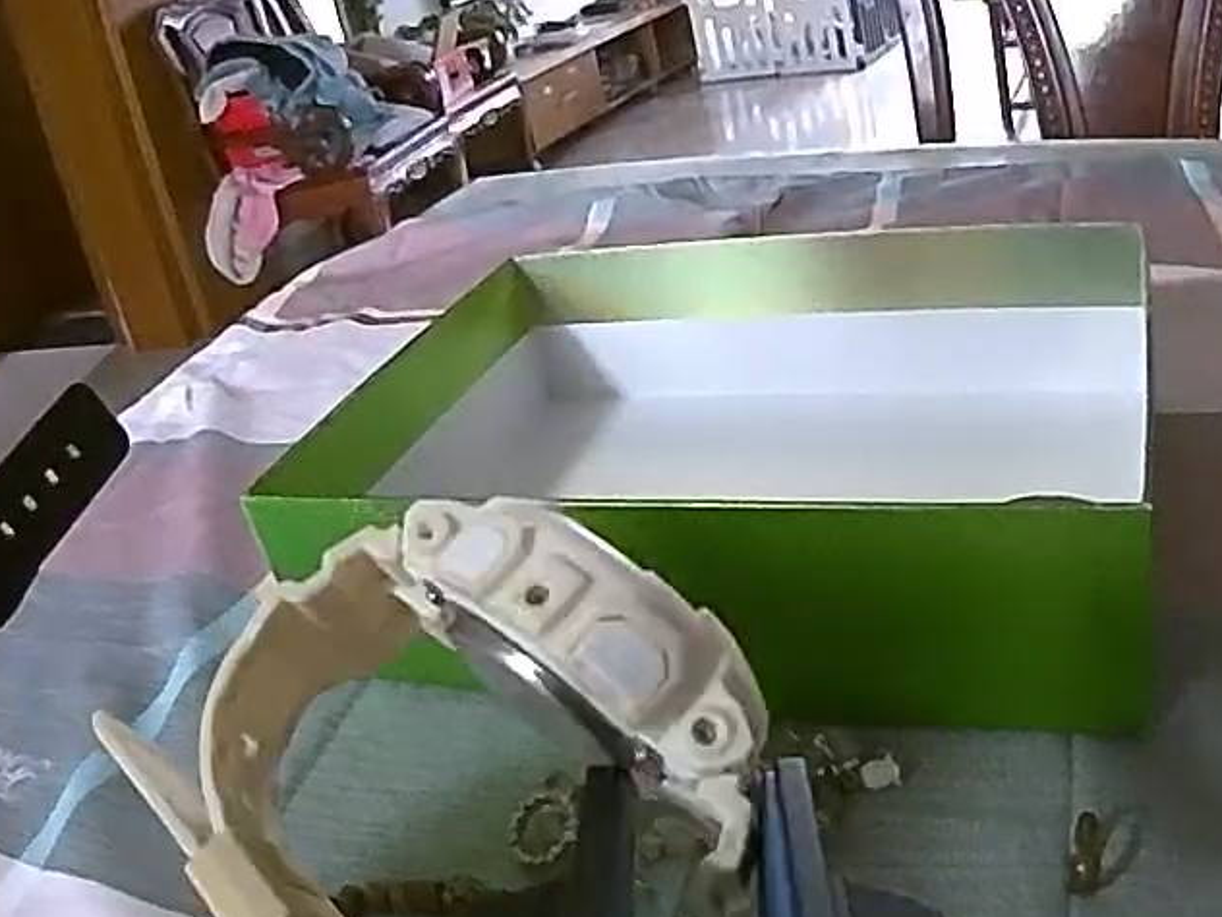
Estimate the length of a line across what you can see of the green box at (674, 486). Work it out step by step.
True size ≈ 31.1 cm
Endpoints: (248, 496), (1145, 477)
Size in the image = √((1145 - 248)² + (496 - 477)²) = 897 px
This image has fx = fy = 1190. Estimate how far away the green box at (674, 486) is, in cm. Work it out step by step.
Depth = focal length · true size / size in the image = 1190 · 31.1 / 897 = 41.3 cm
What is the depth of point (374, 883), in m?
0.31
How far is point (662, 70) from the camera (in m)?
4.98
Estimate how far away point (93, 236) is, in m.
3.22
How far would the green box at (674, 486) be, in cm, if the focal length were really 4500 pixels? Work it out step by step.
Depth = focal length · true size / size in the image = 4500 · 31.1 / 897 = 156.0 cm
